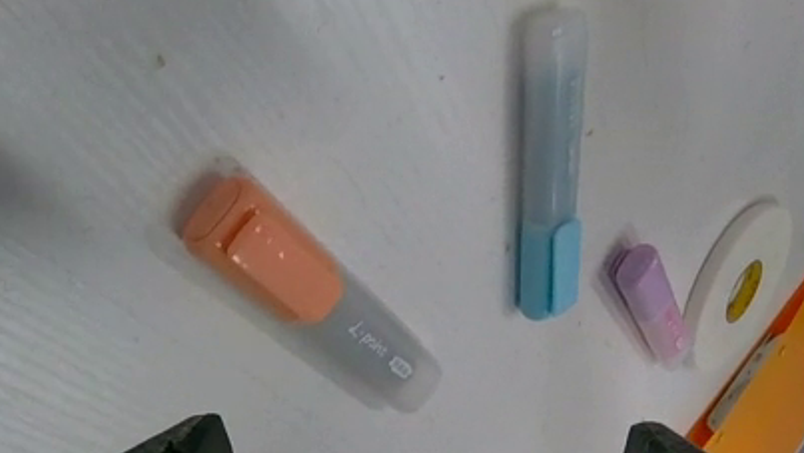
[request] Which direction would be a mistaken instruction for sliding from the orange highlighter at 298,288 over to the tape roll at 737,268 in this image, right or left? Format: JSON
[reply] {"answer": "left"}
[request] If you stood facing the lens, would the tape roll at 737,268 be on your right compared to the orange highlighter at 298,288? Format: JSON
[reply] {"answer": "no"}
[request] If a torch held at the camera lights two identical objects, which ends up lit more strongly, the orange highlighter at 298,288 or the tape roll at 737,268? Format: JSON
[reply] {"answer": "the orange highlighter"}
